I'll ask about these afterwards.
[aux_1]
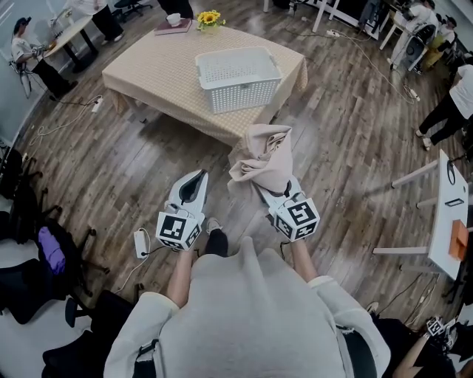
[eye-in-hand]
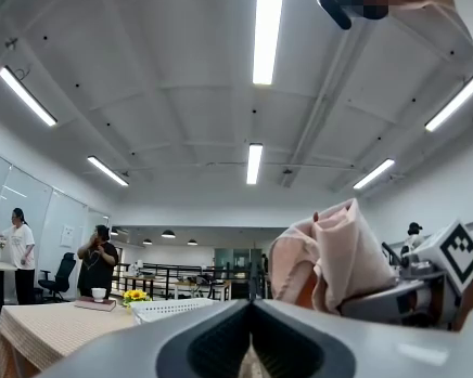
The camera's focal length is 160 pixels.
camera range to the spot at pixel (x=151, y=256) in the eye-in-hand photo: 17.0 ft.
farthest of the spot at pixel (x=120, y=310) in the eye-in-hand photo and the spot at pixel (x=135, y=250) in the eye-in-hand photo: The spot at pixel (x=135, y=250) in the eye-in-hand photo.
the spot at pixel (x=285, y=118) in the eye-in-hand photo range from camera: 9.6 ft.
